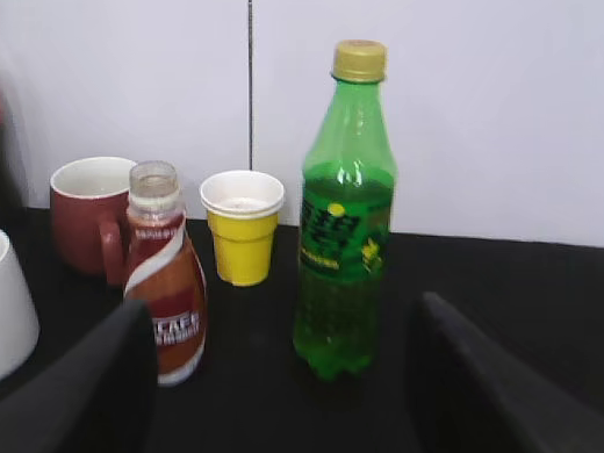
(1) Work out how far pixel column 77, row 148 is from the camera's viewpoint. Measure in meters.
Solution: Roughly 0.552 meters.
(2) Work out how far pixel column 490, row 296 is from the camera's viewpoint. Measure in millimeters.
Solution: It's roughly 437 millimeters from the lens.
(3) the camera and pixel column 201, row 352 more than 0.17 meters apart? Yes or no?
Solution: Yes.
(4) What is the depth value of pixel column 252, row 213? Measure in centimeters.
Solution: The camera is 43.6 centimeters from pixel column 252, row 213.
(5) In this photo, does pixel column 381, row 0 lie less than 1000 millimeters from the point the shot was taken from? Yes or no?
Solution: Yes.
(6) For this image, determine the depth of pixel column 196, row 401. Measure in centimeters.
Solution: I'd estimate 35.0 centimeters.
